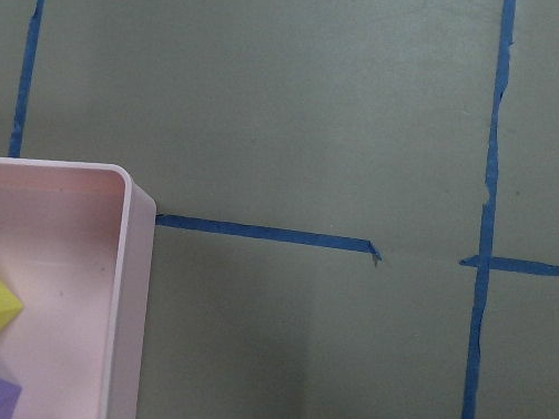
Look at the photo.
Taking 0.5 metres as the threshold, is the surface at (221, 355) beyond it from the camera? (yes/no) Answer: No.
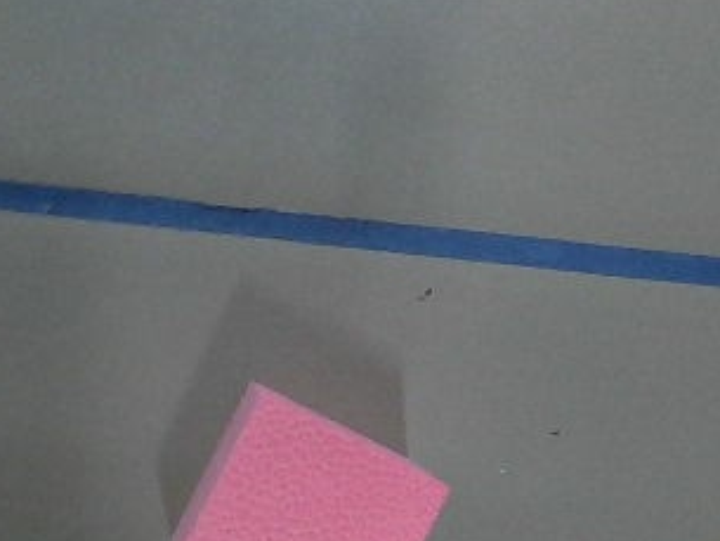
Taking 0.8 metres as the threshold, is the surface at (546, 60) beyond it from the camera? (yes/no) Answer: No.
